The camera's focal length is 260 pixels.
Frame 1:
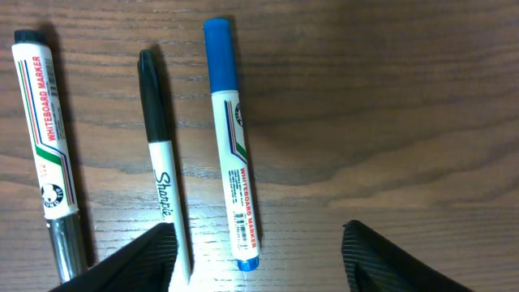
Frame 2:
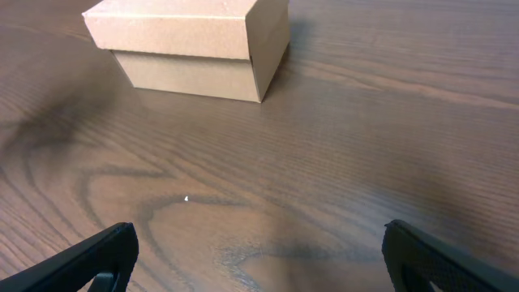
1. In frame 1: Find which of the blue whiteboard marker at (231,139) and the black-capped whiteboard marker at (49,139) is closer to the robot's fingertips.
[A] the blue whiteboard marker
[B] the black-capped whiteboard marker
[A]
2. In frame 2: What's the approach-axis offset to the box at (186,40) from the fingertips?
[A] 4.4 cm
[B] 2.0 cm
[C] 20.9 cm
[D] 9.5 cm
[C]
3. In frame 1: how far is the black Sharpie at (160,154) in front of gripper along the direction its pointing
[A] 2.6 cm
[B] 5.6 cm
[B]
